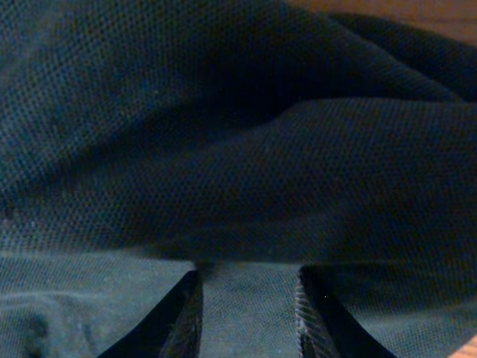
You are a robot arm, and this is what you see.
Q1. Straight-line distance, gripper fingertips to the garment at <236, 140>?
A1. Roughly 48 millimeters.

